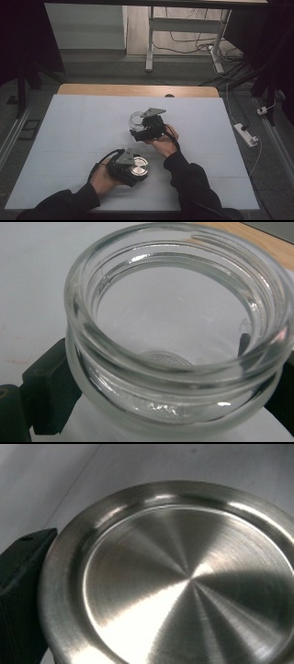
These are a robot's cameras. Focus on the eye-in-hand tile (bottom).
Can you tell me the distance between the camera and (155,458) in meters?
0.163

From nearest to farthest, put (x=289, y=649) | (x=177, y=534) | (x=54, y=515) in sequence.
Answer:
(x=289, y=649) → (x=177, y=534) → (x=54, y=515)

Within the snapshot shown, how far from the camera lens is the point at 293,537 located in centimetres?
8.6

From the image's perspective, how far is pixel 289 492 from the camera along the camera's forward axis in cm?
14.8

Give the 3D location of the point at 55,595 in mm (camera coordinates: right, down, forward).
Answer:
(-22, 10, 76)

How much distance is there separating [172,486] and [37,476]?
0.089 meters

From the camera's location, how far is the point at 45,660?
97 mm

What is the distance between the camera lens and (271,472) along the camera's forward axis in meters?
0.156

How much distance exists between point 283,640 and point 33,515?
0.118 meters

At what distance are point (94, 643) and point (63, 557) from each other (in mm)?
25

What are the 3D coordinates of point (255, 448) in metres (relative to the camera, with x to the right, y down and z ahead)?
(0.057, -0.055, 0.166)

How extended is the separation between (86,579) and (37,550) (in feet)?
0.061

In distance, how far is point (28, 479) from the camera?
0.521 ft

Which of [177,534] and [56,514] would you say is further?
[56,514]

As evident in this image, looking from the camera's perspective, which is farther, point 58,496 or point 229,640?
point 58,496

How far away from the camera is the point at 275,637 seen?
69 mm

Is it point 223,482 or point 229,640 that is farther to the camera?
point 223,482

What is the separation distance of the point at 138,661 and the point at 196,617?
0.056 feet

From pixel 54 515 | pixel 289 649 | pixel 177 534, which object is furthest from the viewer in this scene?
pixel 54 515

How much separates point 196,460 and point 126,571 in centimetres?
10.1

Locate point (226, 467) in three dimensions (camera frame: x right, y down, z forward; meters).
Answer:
(0.040, -0.043, 0.159)

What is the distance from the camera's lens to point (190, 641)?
0.226ft

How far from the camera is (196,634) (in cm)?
7.0
